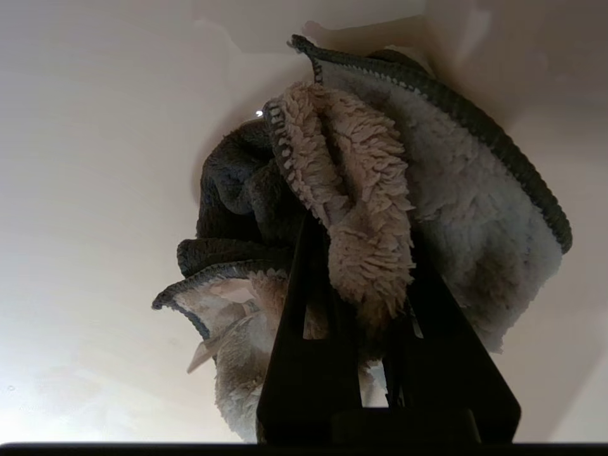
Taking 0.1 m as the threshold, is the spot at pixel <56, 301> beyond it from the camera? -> Yes.
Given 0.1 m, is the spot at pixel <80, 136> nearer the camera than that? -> No.
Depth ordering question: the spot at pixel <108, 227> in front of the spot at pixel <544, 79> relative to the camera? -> No.
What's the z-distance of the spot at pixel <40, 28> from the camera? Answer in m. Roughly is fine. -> 0.18 m.
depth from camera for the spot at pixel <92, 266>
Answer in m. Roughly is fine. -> 0.21 m.
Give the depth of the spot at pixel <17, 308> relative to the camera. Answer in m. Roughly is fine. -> 0.22 m.
